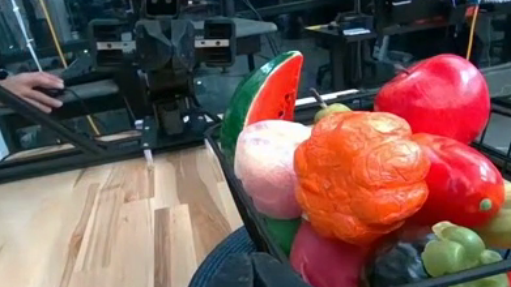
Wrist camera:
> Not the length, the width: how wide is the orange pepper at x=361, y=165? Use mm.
Approx. 70 millimeters.
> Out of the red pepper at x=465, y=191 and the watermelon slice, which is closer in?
The red pepper.
